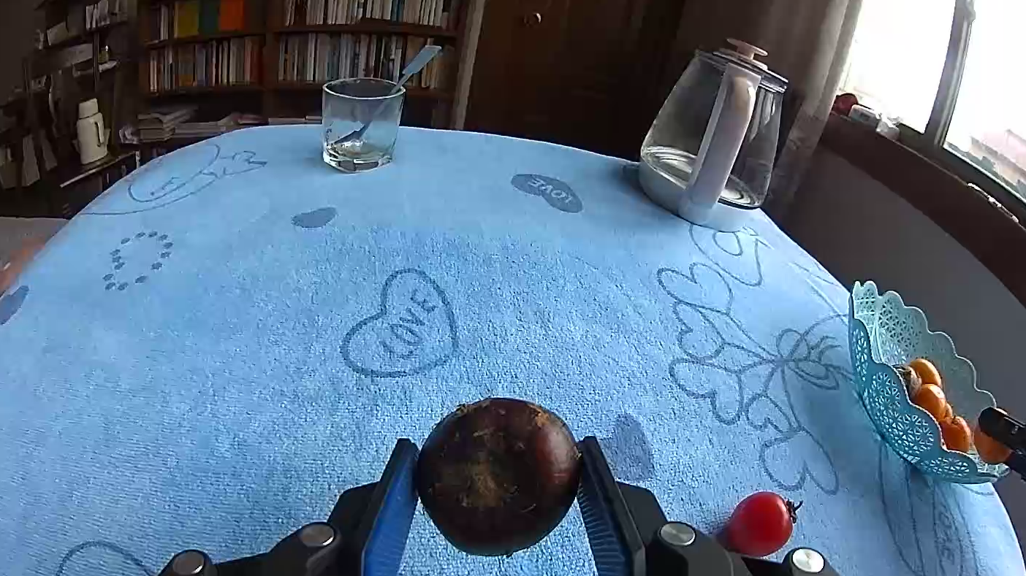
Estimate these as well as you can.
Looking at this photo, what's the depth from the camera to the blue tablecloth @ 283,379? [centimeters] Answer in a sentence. Seen from the camera, the blue tablecloth @ 283,379 lies at a depth of 18.7cm.
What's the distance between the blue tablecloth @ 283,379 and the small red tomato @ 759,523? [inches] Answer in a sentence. From the blue tablecloth @ 283,379 to the small red tomato @ 759,523 it is 8.5in.
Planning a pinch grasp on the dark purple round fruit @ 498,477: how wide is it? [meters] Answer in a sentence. The real-world width of the dark purple round fruit @ 498,477 is close to 0.042m.
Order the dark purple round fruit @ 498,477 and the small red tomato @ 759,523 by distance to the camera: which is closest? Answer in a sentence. Measured from the camera, the closer of the dark purple round fruit @ 498,477 and the small red tomato @ 759,523 is the dark purple round fruit.
